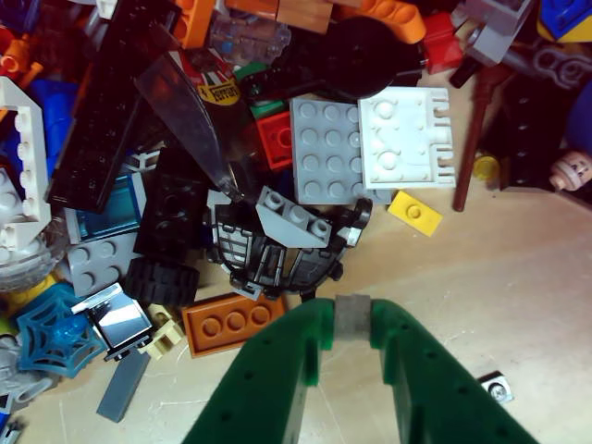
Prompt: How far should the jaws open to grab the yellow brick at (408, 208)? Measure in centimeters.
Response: About 1.2 centimeters, judging by the image.

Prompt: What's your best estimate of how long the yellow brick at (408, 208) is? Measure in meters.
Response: It's about 0.024 meters long.

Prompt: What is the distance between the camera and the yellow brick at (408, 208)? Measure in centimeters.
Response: That's 15.3 centimeters.

